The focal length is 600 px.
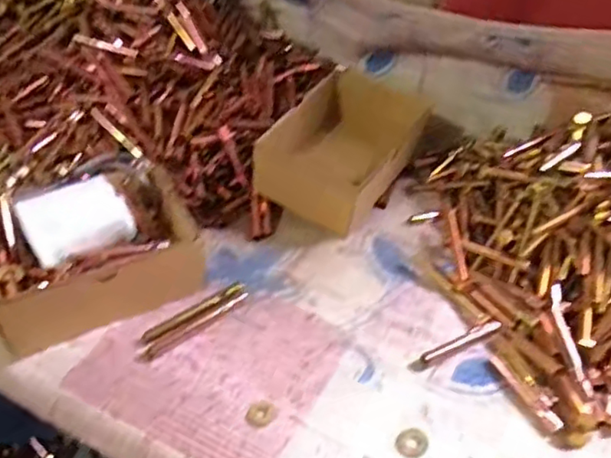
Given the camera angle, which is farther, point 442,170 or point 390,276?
point 442,170

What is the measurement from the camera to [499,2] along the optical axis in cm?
73.4

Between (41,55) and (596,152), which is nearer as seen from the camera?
(596,152)

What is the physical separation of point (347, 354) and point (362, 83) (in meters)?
0.393

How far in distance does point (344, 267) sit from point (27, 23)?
2.063ft

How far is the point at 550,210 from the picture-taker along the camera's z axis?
1.991 feet

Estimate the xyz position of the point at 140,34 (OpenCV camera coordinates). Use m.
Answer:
(-0.221, -0.262, 0.823)

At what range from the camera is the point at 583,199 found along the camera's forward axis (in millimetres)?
591

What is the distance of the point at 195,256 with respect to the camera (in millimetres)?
586

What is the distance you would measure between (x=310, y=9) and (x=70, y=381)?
628mm

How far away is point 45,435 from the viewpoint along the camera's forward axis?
1.007m

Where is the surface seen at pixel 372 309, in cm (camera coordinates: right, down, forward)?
(6.6, 8.0, 59.0)

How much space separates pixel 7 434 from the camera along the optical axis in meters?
0.976

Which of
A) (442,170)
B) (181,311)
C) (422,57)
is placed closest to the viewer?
(181,311)

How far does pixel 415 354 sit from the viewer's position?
550 millimetres

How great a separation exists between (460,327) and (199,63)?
0.480 metres

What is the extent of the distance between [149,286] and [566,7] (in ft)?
1.929

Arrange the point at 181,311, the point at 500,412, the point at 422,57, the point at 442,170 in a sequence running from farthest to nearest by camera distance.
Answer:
1. the point at 422,57
2. the point at 442,170
3. the point at 181,311
4. the point at 500,412

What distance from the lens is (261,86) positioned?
2.633 feet

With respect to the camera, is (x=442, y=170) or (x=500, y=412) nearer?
(x=500, y=412)

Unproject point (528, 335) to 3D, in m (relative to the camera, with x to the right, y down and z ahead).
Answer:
(0.211, 0.101, 0.555)

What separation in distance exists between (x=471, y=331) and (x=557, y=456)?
132mm

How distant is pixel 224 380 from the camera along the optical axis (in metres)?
0.527
